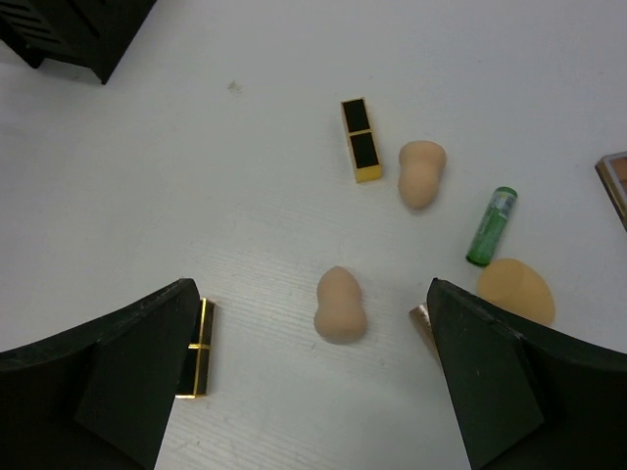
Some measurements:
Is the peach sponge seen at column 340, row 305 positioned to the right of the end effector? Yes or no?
Yes.
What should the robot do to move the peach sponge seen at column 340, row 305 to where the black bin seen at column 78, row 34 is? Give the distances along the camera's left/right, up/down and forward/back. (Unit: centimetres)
left by 25.1, up by 24.9 and forward by 10.1
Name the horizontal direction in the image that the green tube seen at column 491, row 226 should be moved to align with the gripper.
left
